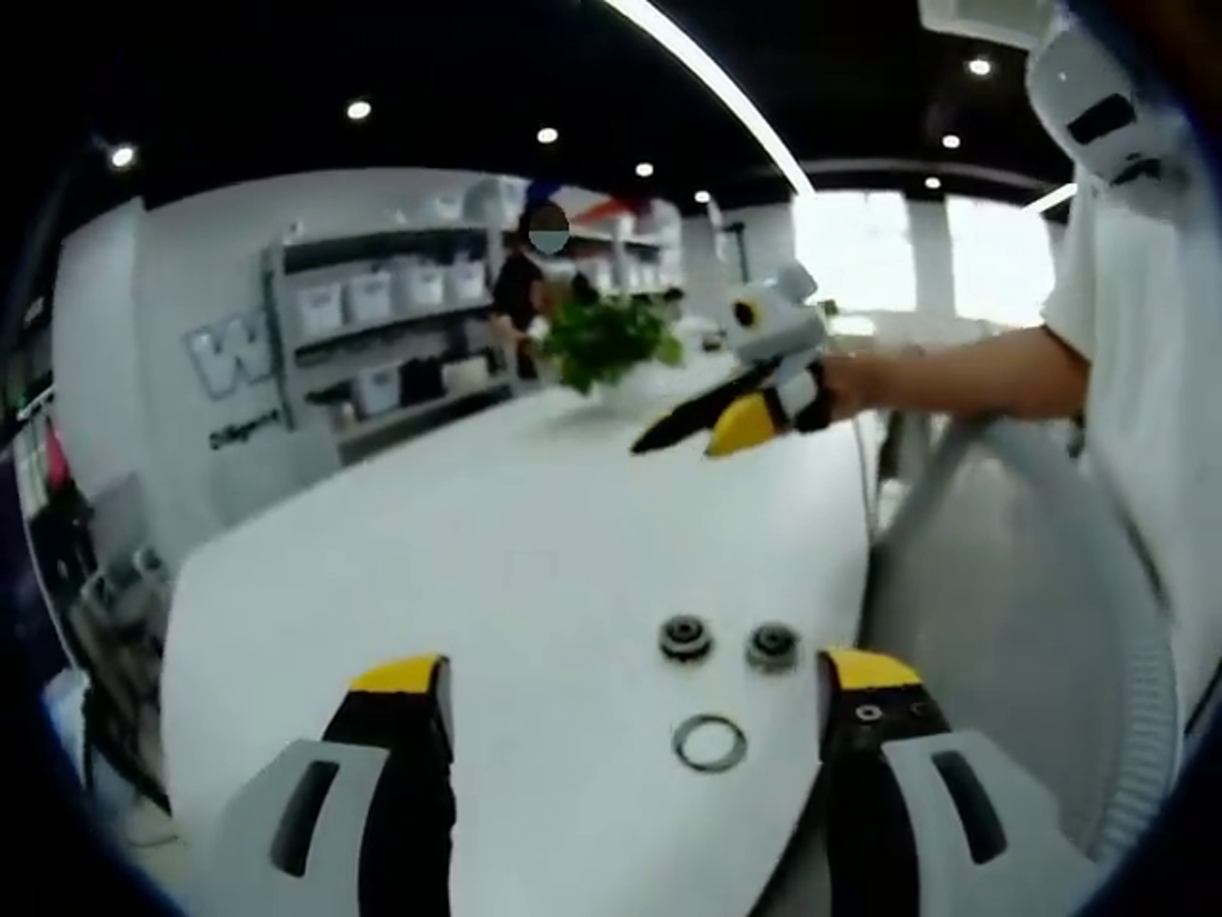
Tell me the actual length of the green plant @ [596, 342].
11.7 in.
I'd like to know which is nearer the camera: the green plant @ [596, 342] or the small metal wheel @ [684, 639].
The small metal wheel.
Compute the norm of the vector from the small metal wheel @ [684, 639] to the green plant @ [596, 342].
29.5 in.
